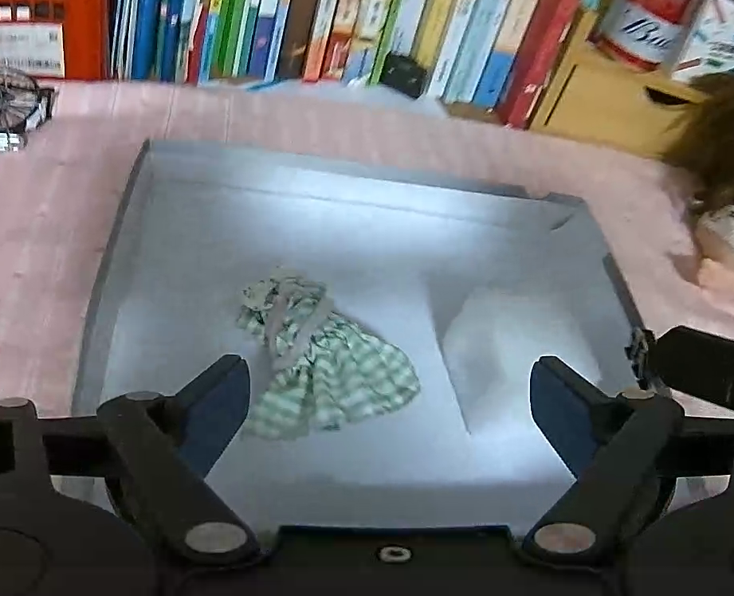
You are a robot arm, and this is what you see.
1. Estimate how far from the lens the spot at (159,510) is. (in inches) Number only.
2.7
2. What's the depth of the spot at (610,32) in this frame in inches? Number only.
17.4
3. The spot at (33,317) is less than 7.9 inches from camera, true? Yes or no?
no
